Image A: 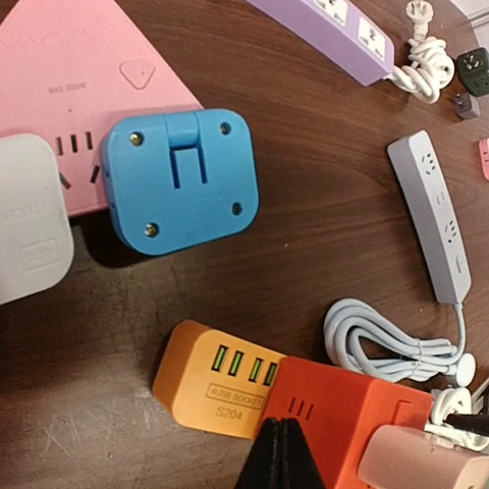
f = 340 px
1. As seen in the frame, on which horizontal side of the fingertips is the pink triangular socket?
Left
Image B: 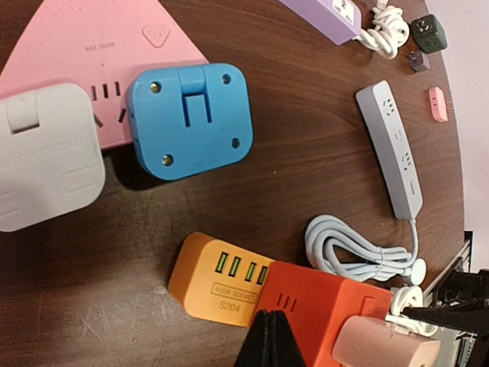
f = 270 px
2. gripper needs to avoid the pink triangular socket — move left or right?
Right
